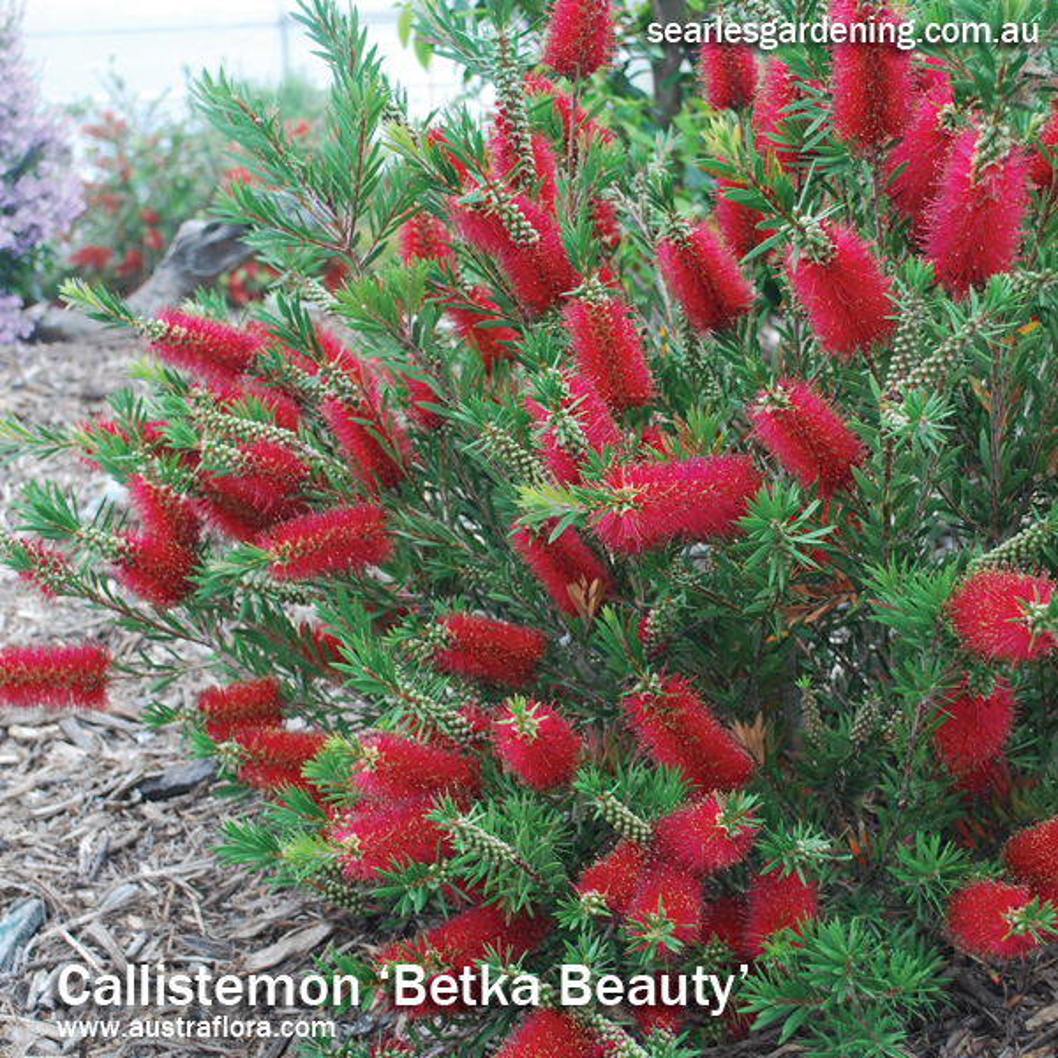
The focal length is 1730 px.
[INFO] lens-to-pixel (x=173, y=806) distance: 51.2in
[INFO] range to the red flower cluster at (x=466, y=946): 38.9in
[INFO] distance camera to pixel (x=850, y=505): 38.1in
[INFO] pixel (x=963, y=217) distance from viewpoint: 36.3in
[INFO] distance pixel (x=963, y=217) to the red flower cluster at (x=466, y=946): 19.3in
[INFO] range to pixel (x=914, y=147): 38.3in
